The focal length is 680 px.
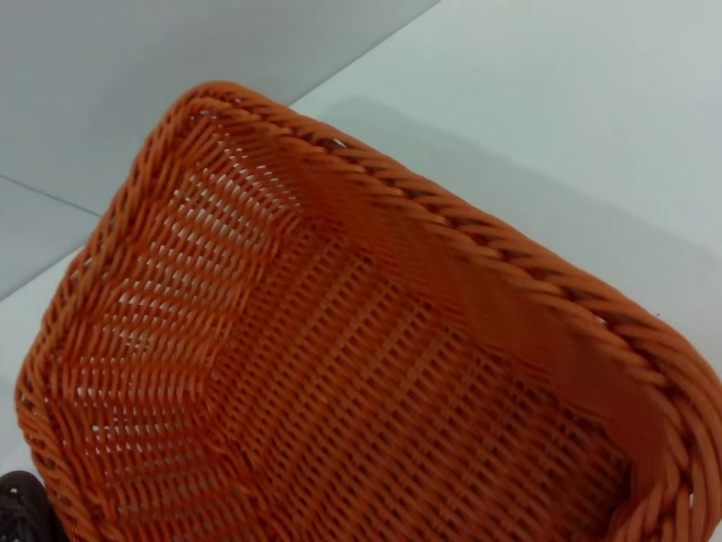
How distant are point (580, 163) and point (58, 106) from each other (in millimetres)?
309

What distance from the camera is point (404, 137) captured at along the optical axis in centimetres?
40.0

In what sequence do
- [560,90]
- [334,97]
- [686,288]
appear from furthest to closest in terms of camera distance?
[334,97] > [560,90] > [686,288]

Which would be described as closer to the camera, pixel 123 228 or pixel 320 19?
pixel 123 228

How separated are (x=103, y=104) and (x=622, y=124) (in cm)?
30.3

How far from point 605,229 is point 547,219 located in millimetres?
28

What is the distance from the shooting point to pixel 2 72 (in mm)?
394

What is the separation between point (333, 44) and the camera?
42.7 centimetres

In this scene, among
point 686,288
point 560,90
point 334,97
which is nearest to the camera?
point 686,288

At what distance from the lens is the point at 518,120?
364 millimetres

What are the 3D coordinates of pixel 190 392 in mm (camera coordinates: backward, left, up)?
(-388, 101, -68)

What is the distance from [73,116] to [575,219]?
1.009 feet

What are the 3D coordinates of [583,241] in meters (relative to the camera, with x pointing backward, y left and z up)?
(-0.324, -0.102, 0.015)

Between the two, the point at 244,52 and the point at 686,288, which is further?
the point at 244,52

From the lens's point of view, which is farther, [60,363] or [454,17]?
[454,17]

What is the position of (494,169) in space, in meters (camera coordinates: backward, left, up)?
(-0.361, -0.067, 0.054)

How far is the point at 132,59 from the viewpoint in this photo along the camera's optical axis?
0.406 meters

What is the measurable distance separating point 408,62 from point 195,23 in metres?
0.126

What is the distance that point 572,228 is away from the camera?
32.9 centimetres

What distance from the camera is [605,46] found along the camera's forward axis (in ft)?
1.165

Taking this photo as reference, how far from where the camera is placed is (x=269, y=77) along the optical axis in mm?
437

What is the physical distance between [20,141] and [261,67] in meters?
0.158

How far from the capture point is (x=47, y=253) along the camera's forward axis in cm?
52.0
